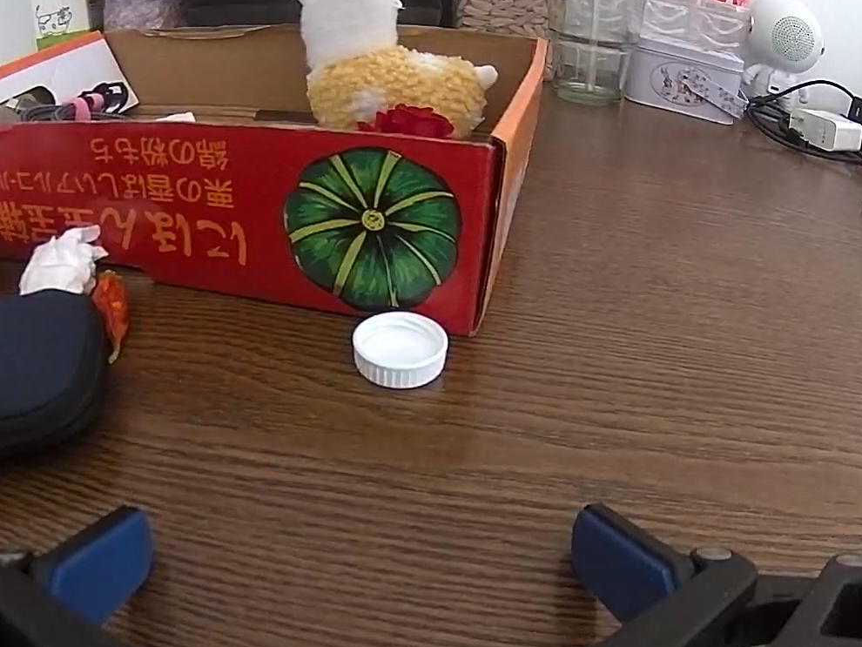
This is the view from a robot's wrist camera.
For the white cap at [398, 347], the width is 0.030 m.
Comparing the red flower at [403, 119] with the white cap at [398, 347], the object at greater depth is the red flower.
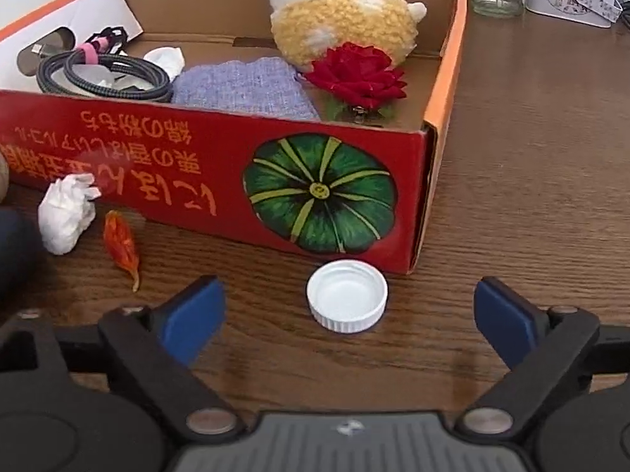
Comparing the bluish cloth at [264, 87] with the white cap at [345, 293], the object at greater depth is the bluish cloth.
